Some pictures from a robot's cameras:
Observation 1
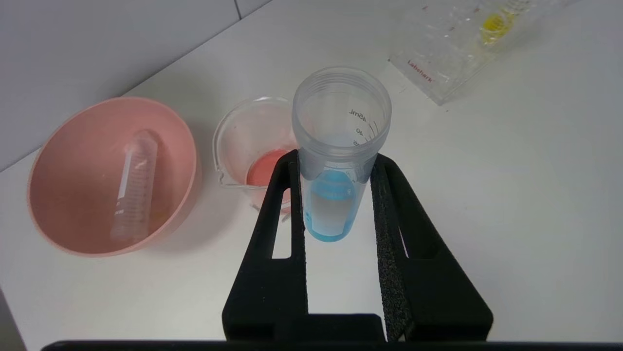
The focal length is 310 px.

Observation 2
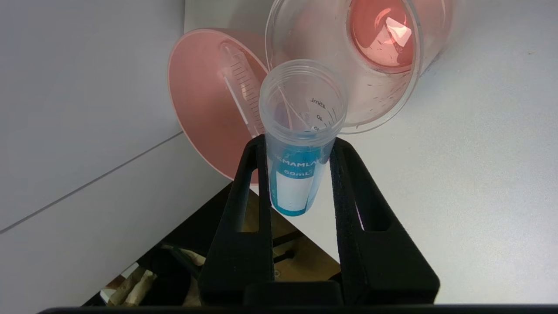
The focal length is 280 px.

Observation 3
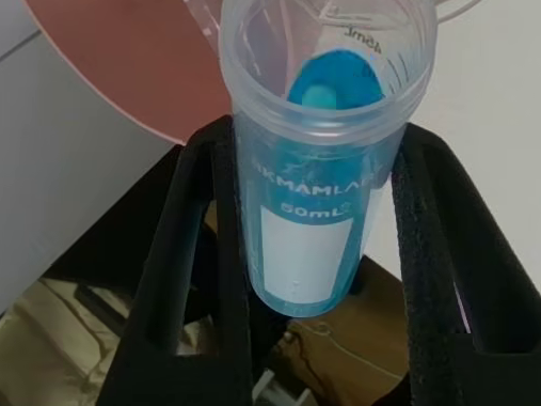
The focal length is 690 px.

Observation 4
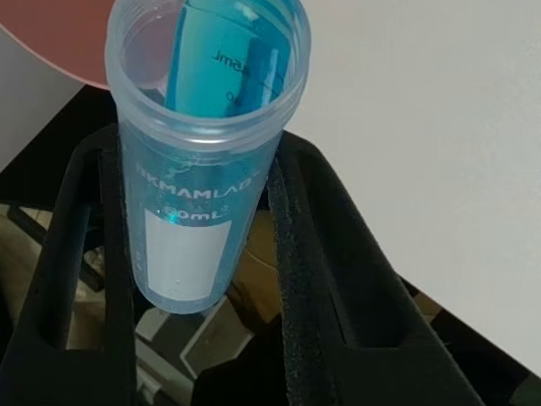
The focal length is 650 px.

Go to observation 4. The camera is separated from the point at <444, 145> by 31.5cm.
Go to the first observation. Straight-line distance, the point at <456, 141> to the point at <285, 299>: 34.0cm.
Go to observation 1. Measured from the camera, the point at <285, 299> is 7.1cm away.
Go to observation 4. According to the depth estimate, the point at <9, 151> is 71.1cm from the camera.
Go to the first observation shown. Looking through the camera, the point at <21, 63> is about 28.8cm away.
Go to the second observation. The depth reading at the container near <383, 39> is 21.3cm.
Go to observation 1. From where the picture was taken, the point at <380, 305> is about 30.4cm away.
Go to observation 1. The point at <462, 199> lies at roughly 33.4cm from the camera.
